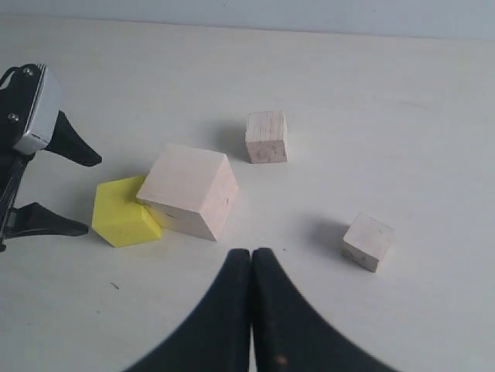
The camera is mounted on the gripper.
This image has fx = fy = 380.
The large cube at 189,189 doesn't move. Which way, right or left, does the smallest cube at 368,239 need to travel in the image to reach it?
left
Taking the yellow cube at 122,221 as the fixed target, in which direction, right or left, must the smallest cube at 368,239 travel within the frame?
left
